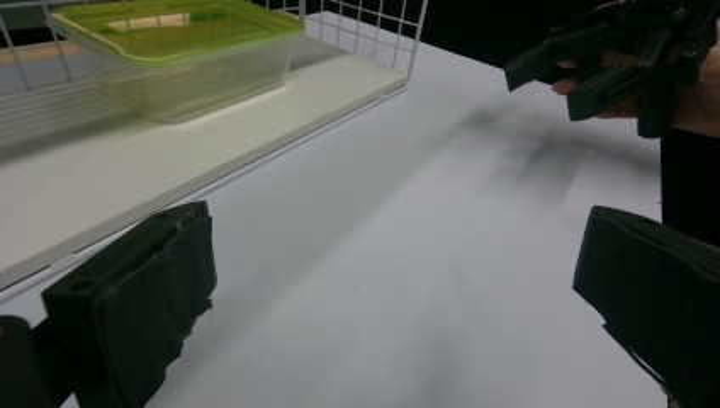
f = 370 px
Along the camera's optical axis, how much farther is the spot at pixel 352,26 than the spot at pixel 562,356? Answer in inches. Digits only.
14.7
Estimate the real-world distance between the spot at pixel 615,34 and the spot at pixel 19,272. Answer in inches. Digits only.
15.8
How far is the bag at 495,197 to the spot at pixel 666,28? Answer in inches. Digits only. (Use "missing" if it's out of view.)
missing
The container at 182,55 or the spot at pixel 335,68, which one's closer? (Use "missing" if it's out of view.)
container at 182,55
